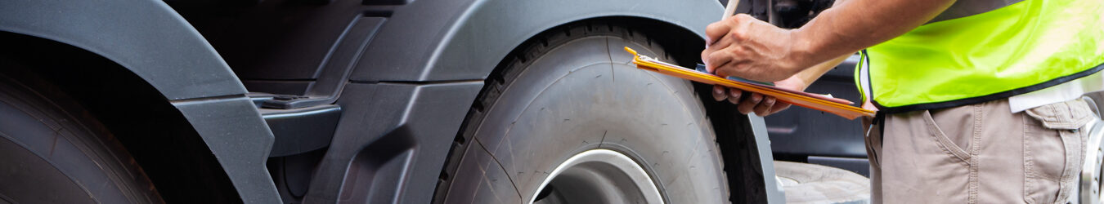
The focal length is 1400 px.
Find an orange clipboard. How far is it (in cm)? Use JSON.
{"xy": [756, 88], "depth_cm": 168.5}
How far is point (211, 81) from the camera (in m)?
1.351
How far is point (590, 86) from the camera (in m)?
1.769
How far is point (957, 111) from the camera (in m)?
1.543
